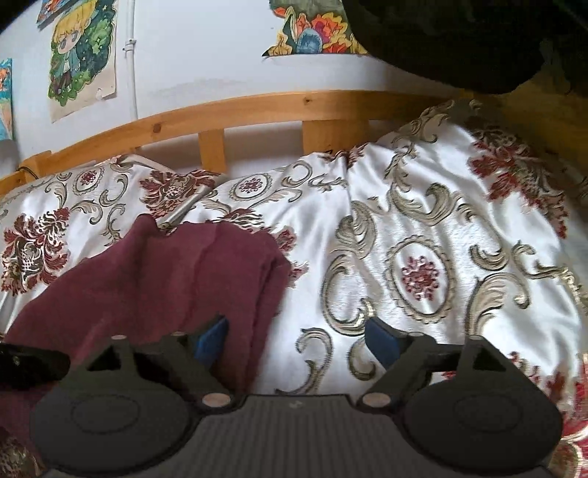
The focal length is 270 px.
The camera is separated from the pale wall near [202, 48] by 0.424 meters.
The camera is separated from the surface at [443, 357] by 0.075 meters.
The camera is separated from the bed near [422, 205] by 0.267 meters.
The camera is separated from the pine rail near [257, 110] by 0.435 meters.
